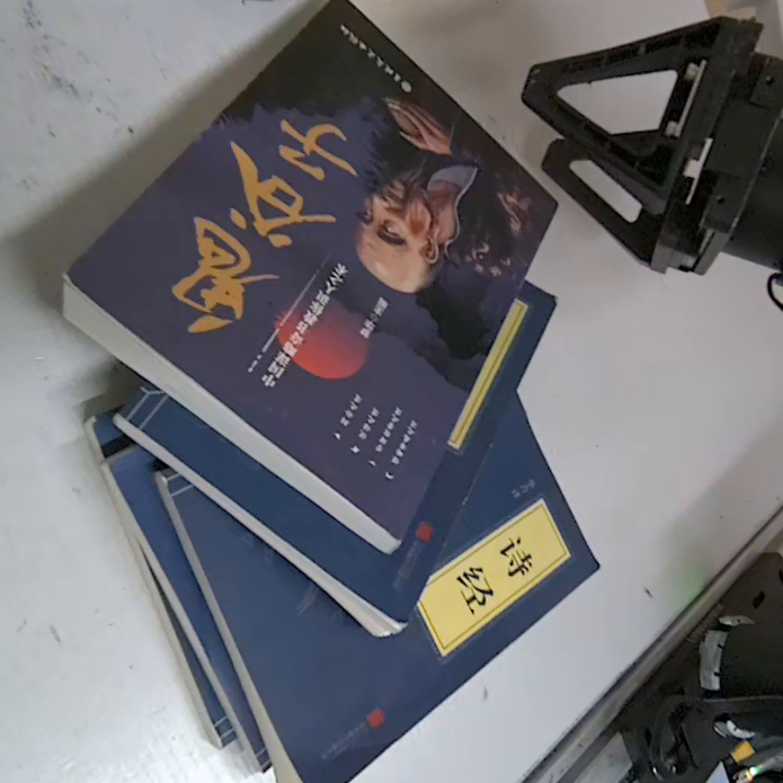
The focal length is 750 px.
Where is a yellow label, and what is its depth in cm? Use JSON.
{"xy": [506, 564], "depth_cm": 34.5}
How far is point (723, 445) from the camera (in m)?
0.517
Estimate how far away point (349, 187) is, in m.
0.322
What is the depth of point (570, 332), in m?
0.444
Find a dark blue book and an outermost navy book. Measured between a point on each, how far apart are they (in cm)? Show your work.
Dark blue book: at (303, 283), depth ≈ 29.6 cm
Outermost navy book: at (371, 579), depth ≈ 28.1 cm
Offset in the image plane ≈ 11.0 cm
Depth offset = 29.6 − 28.1 = 1.5 cm
Distance = √(offset in the image plane² + depth offset²) = √(11.0² + 1.5²) = 11.1 cm
